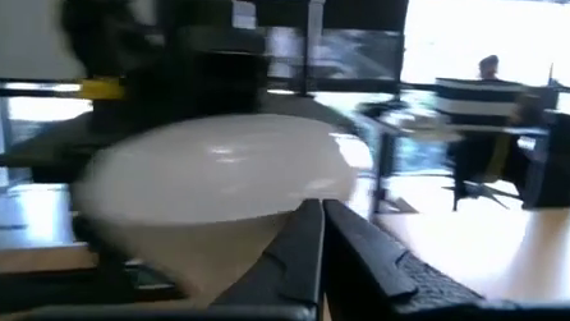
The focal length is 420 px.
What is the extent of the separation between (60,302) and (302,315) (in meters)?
0.636

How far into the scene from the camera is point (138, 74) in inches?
12.60

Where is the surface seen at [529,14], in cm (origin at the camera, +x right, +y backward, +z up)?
(207.5, -344.5, 123.5)

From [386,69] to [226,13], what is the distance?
326.4 centimetres

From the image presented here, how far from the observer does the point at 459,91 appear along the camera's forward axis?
79.68 inches

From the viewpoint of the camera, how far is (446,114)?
6.788ft

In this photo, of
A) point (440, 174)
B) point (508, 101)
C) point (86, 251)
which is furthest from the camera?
point (440, 174)

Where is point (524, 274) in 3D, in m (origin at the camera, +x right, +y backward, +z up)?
(0.420, -0.729, -0.199)

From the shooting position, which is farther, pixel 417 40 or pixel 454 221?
pixel 417 40

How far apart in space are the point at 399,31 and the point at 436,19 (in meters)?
0.361

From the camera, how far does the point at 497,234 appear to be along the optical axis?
88.5 cm

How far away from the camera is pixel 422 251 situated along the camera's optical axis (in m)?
0.804

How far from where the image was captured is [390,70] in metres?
3.377

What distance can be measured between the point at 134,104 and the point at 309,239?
281 mm

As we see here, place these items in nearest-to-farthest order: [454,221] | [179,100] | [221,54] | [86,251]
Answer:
[221,54], [179,100], [86,251], [454,221]

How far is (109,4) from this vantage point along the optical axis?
43.9 centimetres

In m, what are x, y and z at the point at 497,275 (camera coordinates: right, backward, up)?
(0.369, -0.722, -0.199)

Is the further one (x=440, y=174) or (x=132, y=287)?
(x=440, y=174)

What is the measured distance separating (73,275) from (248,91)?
50.8 cm

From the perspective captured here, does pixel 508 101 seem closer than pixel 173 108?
No

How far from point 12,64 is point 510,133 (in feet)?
9.491

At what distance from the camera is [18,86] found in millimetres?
2579

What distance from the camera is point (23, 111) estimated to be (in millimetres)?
2675
